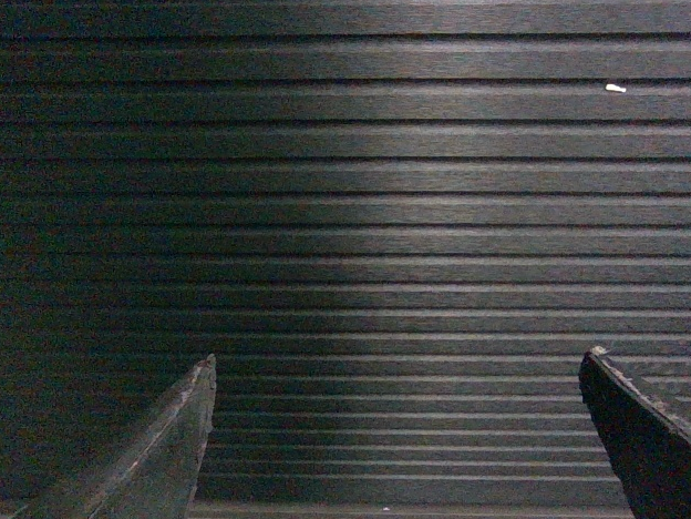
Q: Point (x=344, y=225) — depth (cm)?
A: About 30 centimeters.
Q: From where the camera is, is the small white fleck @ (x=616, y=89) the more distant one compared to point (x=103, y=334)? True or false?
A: false
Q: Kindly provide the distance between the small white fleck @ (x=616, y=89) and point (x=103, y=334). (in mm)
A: It comes to 383 millimeters.
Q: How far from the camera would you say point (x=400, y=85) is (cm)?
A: Maybe 26 centimeters.
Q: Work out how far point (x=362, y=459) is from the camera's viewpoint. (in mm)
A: Roughly 410 millimeters from the viewpoint.
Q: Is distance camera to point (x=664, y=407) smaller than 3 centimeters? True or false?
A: false
